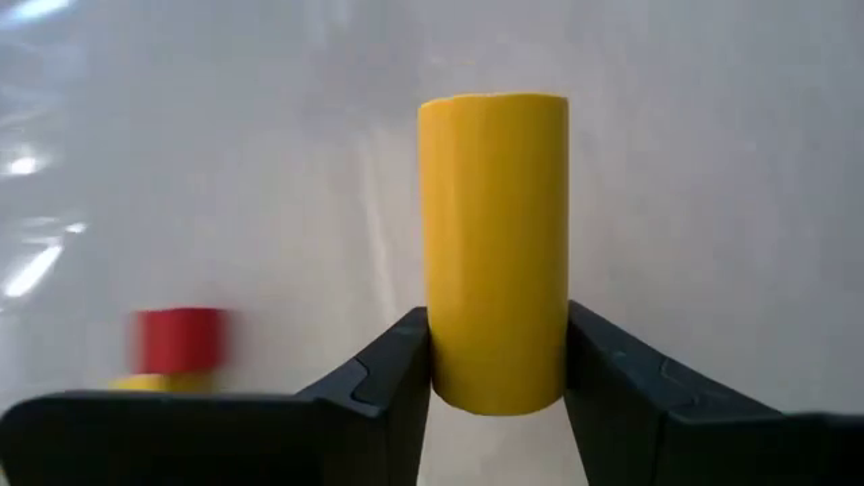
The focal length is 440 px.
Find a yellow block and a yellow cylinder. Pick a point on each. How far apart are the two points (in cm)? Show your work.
Yellow block: pixel (178, 382), depth ≈ 20.7 cm
Yellow cylinder: pixel (493, 135), depth ≈ 8.0 cm
Gap across the image ≈ 15.8 cm
Depth gap = 20.7 - 8.0 = 12.7 cm
Total distance = √(gap across the image² + depth gap²) = √(15.8² + 12.7²) = 20.3 cm
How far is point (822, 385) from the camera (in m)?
0.166
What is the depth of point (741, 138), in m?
0.187
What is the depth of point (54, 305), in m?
0.269
